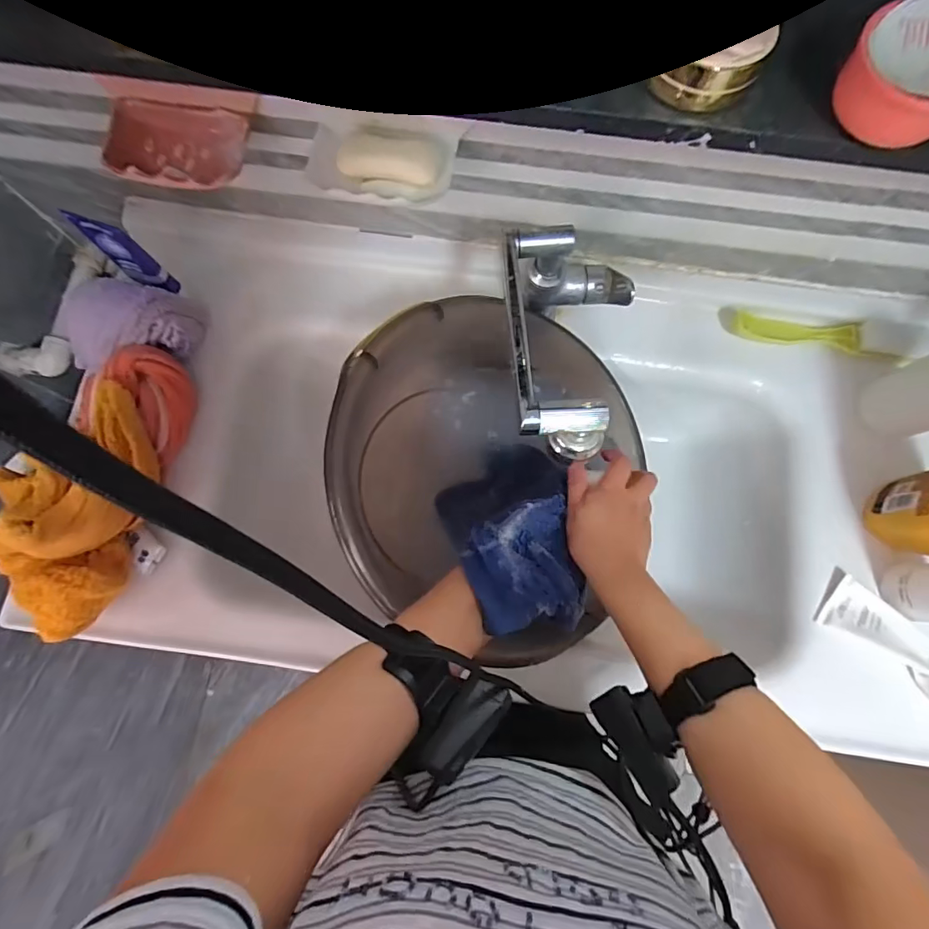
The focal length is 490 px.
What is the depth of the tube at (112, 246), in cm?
52.9
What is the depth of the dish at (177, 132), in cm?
45.0
